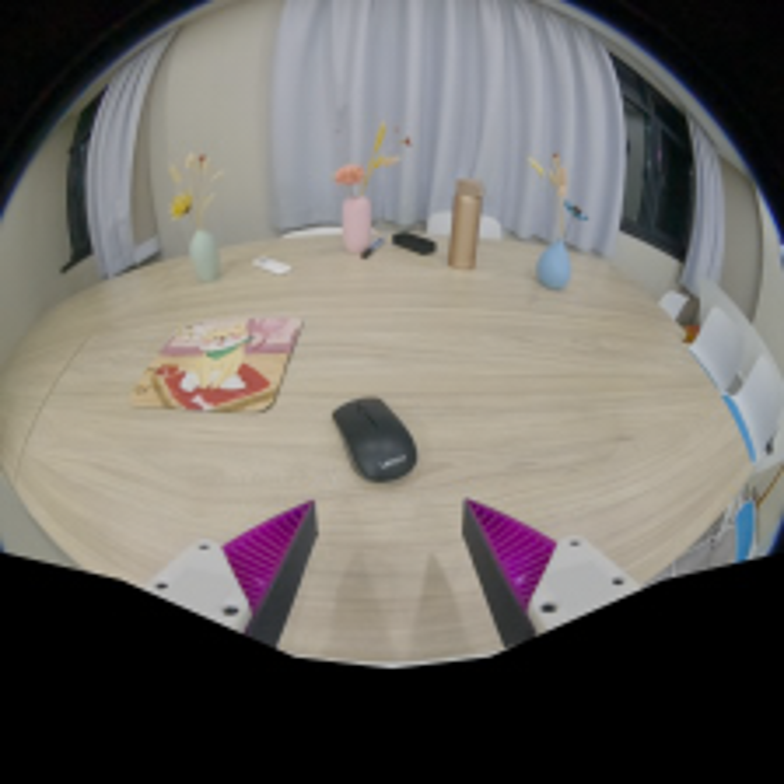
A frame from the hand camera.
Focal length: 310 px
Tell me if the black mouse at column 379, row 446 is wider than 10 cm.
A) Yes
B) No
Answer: B) No
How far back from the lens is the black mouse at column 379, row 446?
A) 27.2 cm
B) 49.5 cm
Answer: A) 27.2 cm
